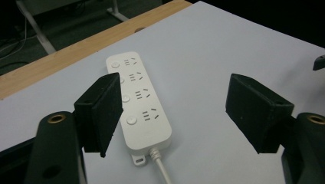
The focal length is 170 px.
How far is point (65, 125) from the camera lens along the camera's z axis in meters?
0.068

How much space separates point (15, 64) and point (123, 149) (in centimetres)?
164.8

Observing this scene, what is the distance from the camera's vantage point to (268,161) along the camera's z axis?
0.780ft

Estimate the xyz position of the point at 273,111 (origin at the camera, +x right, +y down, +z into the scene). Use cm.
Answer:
(4.9, 0.9, 7.3)

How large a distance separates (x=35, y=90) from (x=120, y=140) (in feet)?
0.683

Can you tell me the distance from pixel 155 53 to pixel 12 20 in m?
1.737

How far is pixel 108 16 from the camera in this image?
1.851 metres

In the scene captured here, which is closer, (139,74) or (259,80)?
(139,74)

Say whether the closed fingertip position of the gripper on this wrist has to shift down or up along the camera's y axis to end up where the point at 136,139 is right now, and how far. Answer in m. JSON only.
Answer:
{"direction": "down", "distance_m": 0.059}

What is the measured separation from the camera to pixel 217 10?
20.98 inches

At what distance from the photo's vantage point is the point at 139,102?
0.873 feet

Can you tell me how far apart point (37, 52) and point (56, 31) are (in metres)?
0.323

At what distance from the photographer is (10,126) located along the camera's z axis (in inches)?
10.76

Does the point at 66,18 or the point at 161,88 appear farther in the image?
the point at 66,18

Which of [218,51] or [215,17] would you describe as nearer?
[218,51]

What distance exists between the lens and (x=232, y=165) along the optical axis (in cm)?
23.5

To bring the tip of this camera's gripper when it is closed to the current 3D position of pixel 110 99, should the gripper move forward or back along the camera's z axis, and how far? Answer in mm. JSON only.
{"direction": "back", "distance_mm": 23}

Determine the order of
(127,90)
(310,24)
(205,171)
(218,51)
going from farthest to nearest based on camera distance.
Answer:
(310,24) > (218,51) > (127,90) > (205,171)

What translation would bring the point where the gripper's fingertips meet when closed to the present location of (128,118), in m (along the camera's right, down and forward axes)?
(-0.060, 0.033, 0.133)

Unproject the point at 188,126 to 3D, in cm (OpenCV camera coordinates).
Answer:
(4.4, 5.8, 27.3)

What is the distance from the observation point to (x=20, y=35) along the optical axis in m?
1.521

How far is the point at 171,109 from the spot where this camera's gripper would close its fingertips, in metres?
0.185

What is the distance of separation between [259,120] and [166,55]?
0.327 metres

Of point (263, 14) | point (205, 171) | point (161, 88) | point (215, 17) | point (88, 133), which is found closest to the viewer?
point (88, 133)

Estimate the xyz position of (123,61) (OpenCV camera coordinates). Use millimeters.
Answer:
(-75, -59, 327)

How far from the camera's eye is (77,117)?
74 millimetres

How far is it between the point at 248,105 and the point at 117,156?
0.209 metres
